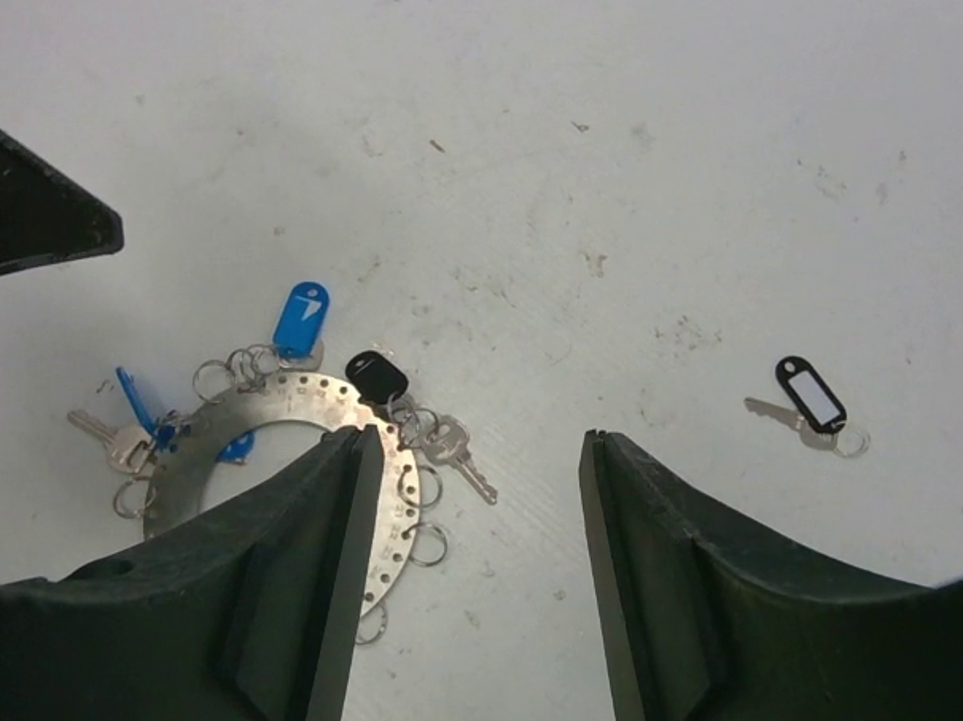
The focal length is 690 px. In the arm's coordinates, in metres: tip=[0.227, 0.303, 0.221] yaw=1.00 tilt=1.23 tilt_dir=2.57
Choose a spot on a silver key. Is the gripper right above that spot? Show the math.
Silver key: pixel (448, 438)
Where the gripper would land: (482, 536)
Gap right in the picture ≈ -0.019 m
Gap up in the picture ≈ 0.051 m
Picture right, in the arm's axes = (cos(yaw), sin(yaw)) = (cos(1.00), sin(1.00)) = (0.540, 0.841)
Picture up, in the arm's axes = (-sin(yaw), cos(yaw)) = (-0.841, 0.540)
Move = gap right × picture right + gap up × picture up = -0.019 × (0.540, 0.841) + 0.051 × (-0.841, 0.540) = (-0.053, 0.012) m
Goal = tip + move = (0.227, 0.303) + (-0.053, 0.012) = (0.174, 0.315) m
Distance to move = √((-0.053)² + 0.012²) = 0.054 m
Lined up (within 0.02 m)? 0.054 ≥ 0.02, so no
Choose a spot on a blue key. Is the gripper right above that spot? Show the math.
Blue key: pixel (306, 306)
Where the gripper would land: (482, 536)
Gap right in the picture ≈ -0.099 m
Gap up in the picture ≈ 0.127 m
Picture right, in the arm's axes = (cos(yaw), sin(yaw)) = (cos(1.00), sin(1.00)) = (0.540, 0.841)
Picture up, in the arm's axes = (-sin(yaw), cos(yaw)) = (-0.841, 0.540)
Move = gap right × picture right + gap up × picture up = -0.099 × (0.540, 0.841) + 0.127 × (-0.841, 0.540) = (-0.160, -0.015) m
Goal = tip + move = (0.227, 0.303) + (-0.160, -0.015) = (0.067, 0.288) m
Distance to move = √((-0.160)² + (-0.015)²) = 0.161 m
Lined up (within 0.02 m)? 0.161 ≥ 0.02, so no
